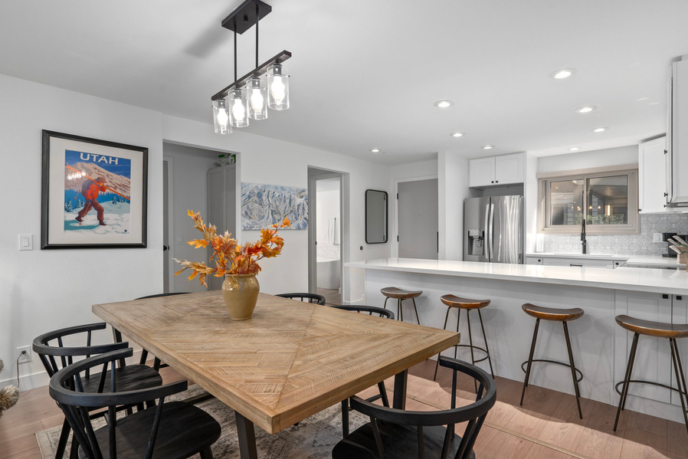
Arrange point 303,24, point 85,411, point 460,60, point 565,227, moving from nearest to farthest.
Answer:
point 85,411
point 303,24
point 460,60
point 565,227

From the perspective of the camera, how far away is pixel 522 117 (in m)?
3.56

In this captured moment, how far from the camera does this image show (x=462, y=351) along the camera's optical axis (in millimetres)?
3213

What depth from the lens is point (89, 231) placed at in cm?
314

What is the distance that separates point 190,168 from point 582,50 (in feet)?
15.3

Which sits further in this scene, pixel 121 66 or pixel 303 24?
pixel 121 66

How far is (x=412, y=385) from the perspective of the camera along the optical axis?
2.81m

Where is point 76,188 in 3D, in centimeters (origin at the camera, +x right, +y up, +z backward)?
(-214, 33, -307)

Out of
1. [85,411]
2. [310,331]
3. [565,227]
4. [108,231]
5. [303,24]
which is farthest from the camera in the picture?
[565,227]

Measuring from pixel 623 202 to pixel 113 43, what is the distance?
565 cm

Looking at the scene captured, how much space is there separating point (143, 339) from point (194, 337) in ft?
0.69

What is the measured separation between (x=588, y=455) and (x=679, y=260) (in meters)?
2.69

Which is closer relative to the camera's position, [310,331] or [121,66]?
[310,331]

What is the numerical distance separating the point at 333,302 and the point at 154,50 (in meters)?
4.62

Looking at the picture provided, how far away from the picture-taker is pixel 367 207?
19.2ft

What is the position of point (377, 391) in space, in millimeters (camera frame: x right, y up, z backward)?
(245, -1177, -2683)

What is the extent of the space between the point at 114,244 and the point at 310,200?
313 cm

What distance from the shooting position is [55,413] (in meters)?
2.50

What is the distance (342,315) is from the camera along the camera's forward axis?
1.98 meters

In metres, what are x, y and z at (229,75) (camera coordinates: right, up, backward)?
(-0.82, 1.11, -2.72)

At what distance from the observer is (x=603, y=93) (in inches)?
114

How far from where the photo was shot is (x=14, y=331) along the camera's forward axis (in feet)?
9.22

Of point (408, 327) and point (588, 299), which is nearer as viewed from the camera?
point (408, 327)
